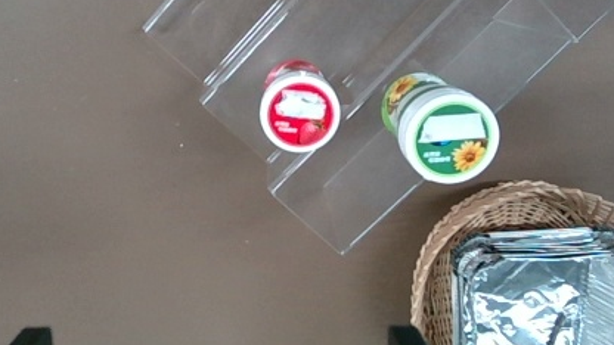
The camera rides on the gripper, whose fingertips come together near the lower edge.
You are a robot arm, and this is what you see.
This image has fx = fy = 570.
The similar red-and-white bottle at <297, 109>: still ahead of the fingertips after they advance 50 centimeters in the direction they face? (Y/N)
N.

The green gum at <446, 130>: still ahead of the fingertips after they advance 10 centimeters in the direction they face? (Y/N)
Y.

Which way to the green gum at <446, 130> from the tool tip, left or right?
Right.

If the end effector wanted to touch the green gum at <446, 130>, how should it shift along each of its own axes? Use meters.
0.115 meters to the right, 0.034 meters up, 0.173 meters forward.

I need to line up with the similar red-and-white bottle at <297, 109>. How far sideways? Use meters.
0.034 meters to the right.

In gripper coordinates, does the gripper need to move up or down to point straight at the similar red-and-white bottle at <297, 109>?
Up.

